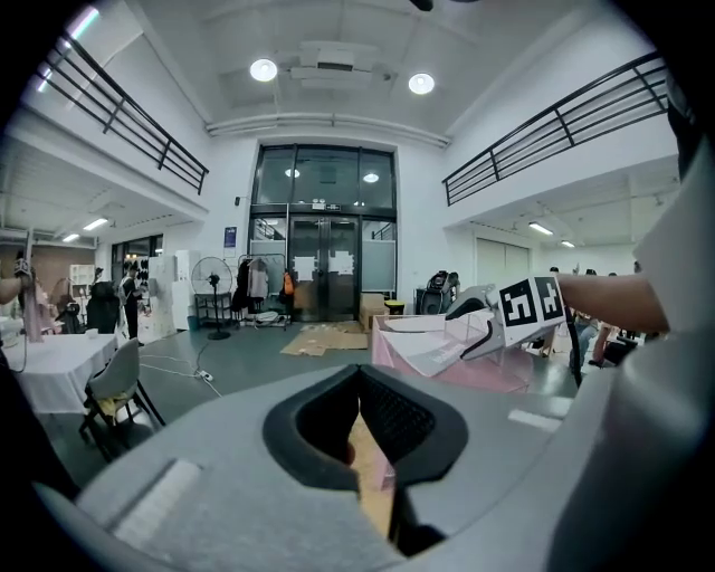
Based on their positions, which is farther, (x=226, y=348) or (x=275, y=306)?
(x=275, y=306)

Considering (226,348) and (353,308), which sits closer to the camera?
(226,348)

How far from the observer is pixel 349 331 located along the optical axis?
3.294 metres

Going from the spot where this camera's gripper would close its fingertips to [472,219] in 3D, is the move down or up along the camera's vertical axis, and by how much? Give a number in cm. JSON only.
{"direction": "up", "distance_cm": 145.2}

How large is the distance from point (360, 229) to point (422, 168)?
7.878 feet

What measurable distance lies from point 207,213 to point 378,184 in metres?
4.225

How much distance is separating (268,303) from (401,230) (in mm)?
3547

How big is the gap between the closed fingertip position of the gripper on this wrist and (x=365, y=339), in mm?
2937

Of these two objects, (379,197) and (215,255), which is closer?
(215,255)

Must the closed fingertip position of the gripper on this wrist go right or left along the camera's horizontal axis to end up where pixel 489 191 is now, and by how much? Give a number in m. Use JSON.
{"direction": "right", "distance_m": 2.525}

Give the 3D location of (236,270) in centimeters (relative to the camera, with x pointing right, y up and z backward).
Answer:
(-260.2, 25.6, -322.2)

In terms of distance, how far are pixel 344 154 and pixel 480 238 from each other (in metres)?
4.430

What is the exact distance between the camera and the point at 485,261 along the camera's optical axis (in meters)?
4.171

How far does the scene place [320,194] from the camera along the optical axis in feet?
12.211

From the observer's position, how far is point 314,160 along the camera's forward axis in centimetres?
364.0

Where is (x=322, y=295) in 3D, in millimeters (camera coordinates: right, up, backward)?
(-774, -303, -3881)

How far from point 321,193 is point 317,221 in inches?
28.26

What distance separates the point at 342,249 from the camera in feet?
12.709

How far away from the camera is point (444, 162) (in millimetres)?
3765

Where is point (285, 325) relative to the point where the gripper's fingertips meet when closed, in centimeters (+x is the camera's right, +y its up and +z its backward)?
(-146.2, -84.5, -317.9)

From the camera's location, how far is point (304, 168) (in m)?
3.619

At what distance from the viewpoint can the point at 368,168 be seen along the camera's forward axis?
3855 millimetres

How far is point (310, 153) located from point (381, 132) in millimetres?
1925

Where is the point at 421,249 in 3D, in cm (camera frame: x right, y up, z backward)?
(161.1, 80.1, -387.1)

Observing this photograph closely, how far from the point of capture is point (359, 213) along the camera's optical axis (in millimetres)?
3840
